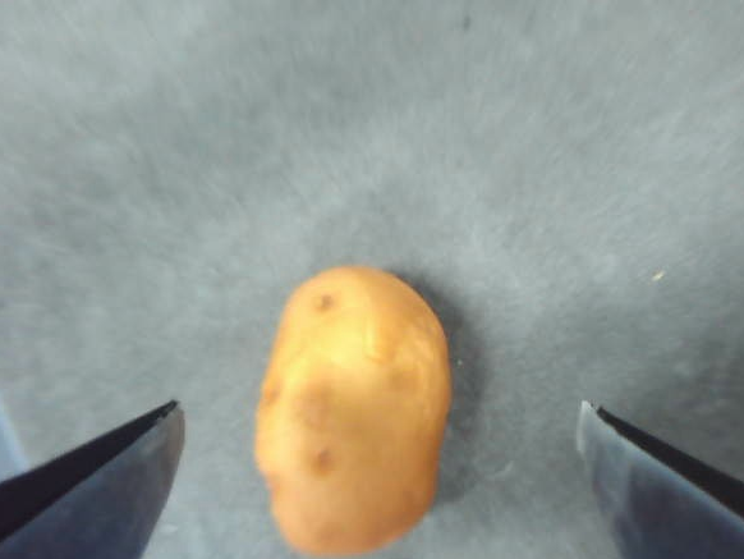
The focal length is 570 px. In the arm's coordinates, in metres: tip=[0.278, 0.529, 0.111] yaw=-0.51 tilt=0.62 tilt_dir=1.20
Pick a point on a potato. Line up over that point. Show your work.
Potato: at (354, 409)
Spot straight below the gripper: (404, 424)
Error right in the image ≈ -0.014 m
Error up in the image ≈ 0.003 m
Image right, in the arm's axes = (cos(yaw), sin(yaw)) = (cos(-0.51), sin(-0.51)) = (0.873, -0.488)
Image up, in the arm's axes = (-sin(yaw), cos(yaw)) = (0.488, 0.873)
Move = error right * image right + error up * image up = -0.014 * (0.873, -0.488) + 0.003 * (0.488, 0.873) = (-0.011, 0.009) m
New position = tip + move = (0.278, 0.529) + (-0.011, 0.009) = (0.267, 0.538) m
Distance to move = sqrt((-0.011)^2 + 0.009^2) = 0.014 m
Lined up before the move (within 0.02 m)? 0.014 < 0.02, so yes
